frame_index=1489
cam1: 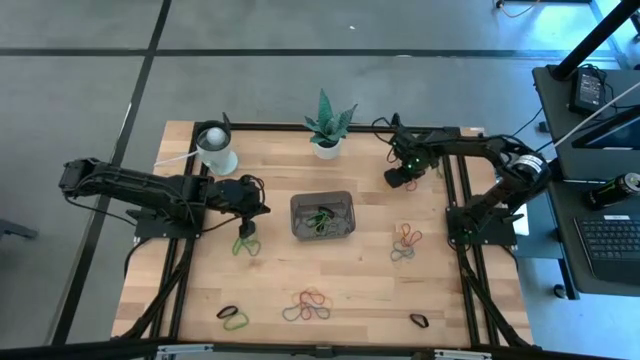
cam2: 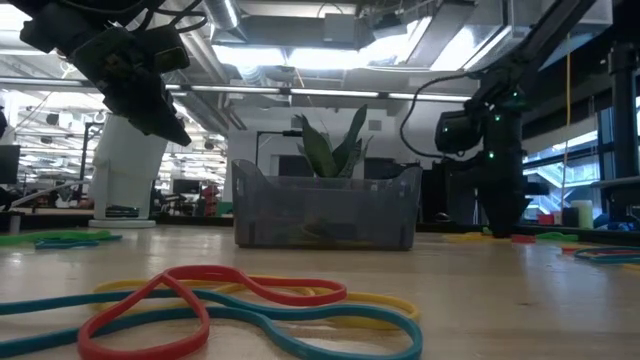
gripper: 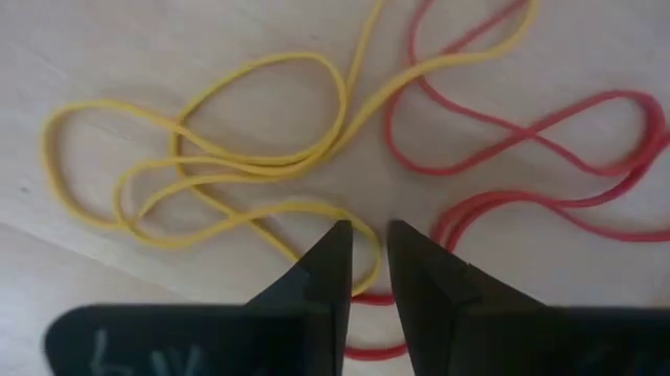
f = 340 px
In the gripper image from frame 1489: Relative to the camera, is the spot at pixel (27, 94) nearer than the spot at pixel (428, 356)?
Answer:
no
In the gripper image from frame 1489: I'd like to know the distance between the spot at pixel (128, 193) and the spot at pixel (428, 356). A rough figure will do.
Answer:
10 cm
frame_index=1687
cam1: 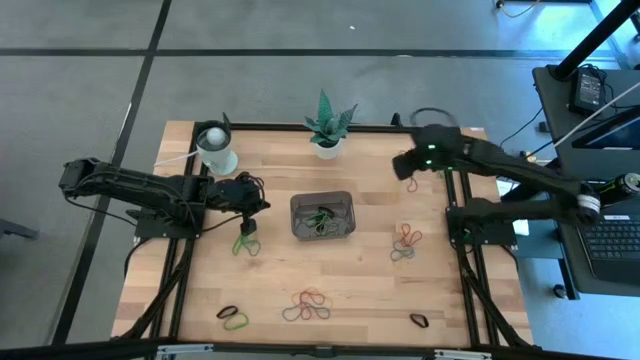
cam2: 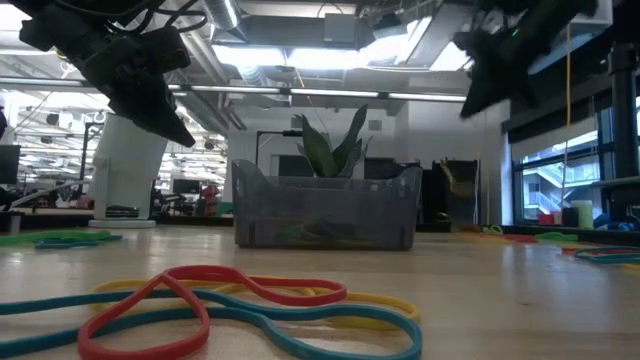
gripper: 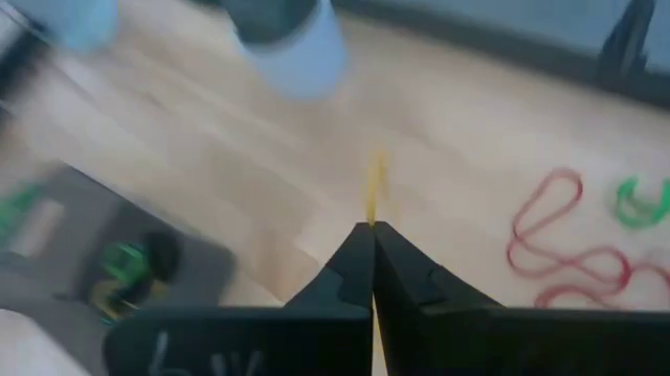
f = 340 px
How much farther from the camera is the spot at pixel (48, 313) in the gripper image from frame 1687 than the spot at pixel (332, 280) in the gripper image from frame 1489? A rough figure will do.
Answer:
25 cm
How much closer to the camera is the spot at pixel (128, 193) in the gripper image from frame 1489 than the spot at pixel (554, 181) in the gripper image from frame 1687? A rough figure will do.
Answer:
16 cm
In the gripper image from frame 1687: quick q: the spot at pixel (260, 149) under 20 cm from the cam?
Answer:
no
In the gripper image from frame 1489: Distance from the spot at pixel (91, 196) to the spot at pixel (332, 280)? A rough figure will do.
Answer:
8 cm
